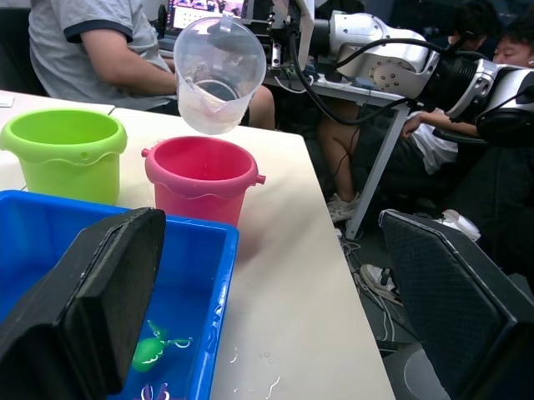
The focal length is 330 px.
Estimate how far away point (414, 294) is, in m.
0.083
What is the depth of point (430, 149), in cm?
124.3
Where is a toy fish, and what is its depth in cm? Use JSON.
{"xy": [148, 350], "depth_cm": 23.2}
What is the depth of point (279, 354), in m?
0.282
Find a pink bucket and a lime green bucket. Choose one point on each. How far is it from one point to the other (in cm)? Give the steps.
Pink bucket: pixel (197, 189), depth ≈ 31.2 cm
Lime green bucket: pixel (68, 150), depth ≈ 32.4 cm
Offset across the image ≈ 13.7 cm
Depth offset = 32.4 - 31.2 = 1.2 cm
Total distance = √(offset across the image² + depth offset²) = √(13.7² + 1.2²) = 13.8 cm
